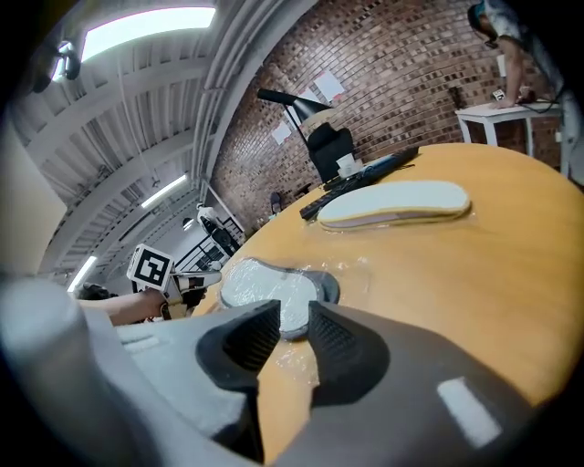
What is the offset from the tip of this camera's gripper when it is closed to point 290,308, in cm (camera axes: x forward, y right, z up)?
(4.6, 0.4, -3.6)

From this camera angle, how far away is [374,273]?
14.7cm

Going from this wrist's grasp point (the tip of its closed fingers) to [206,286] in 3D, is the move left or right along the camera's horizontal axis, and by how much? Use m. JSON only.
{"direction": "left", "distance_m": 0.191}

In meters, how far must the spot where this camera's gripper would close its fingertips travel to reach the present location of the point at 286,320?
0.06

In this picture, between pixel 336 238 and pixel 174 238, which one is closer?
pixel 336 238

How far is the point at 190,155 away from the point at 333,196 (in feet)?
13.94

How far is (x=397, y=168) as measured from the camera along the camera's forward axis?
1.087ft

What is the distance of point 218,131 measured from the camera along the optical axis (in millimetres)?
2326

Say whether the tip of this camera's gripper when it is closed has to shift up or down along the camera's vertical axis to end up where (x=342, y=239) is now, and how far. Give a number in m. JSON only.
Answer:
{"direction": "up", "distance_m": 0.043}

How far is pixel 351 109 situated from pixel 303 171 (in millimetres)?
1067

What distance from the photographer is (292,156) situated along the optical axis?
189.5 cm

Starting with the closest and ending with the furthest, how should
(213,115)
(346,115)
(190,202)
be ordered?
(346,115)
(213,115)
(190,202)

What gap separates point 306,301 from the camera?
14.8cm

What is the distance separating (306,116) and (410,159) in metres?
0.40

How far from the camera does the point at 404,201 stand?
168 millimetres

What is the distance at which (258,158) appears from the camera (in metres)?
2.28

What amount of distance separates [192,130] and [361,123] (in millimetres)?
3170

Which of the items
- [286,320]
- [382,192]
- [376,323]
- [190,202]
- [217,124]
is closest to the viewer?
[376,323]

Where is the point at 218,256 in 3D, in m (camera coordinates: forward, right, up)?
(4.364, -2.567, -0.791)

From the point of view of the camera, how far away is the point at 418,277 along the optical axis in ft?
0.35

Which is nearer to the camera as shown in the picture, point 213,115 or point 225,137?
point 213,115

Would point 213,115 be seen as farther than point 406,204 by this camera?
Yes

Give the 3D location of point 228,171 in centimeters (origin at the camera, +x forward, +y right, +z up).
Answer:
(309.3, -162.0, 157.0)

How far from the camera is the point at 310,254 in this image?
0.26m

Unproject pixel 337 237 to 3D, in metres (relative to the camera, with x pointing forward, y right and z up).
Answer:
(0.254, 0.083, -0.007)

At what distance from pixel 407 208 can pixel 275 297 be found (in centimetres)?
22.1

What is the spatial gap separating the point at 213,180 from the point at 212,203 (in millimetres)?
1199
